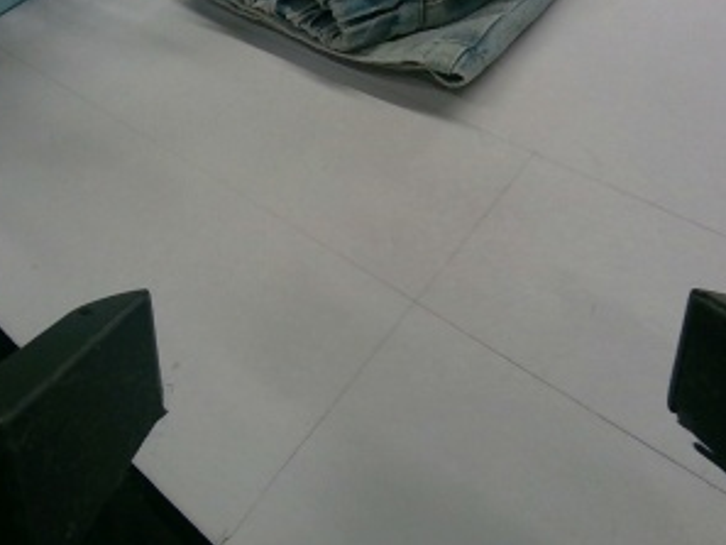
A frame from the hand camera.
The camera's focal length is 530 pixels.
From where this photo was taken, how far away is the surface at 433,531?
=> Somewhere near 6.5 inches.
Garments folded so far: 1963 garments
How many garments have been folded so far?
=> 1963 garments
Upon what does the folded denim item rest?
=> The folded denim item rests on a white surface marked with thin lines.
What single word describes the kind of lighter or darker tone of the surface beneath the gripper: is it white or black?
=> White
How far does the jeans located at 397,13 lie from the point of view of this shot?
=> Roughly 9.9 inches.
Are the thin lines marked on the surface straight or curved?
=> Straight
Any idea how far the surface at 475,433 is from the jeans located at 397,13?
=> Roughly 7.6 inches.
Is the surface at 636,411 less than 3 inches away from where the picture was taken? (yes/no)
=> No
